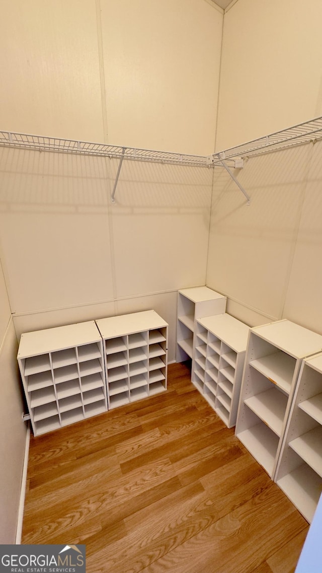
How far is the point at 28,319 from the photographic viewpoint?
187 cm

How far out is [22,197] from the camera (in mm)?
1619

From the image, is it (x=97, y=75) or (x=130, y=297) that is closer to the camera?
(x=97, y=75)

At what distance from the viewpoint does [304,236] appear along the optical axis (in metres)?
1.50

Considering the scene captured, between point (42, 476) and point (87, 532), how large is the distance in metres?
0.49

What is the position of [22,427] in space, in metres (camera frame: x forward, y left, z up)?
(1.71, 1.04, -1.06)

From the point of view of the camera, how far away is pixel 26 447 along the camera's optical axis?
5.57 feet

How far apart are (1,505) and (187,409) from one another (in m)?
1.42

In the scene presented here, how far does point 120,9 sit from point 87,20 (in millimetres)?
271

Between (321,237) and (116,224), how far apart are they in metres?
1.52

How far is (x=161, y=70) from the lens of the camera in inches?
71.7

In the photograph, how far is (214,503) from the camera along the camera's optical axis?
4.61 feet

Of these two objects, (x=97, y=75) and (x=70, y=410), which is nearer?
(x=97, y=75)

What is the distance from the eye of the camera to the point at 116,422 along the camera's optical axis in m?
1.93

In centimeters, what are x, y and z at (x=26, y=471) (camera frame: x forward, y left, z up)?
(155, 92, -126)

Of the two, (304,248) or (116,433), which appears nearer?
(304,248)

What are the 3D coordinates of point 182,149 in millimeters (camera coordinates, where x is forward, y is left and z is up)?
(2059, -199, 1241)

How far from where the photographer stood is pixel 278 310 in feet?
5.74

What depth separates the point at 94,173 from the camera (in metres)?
1.79

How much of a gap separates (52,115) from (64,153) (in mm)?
232

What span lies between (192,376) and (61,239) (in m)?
1.82
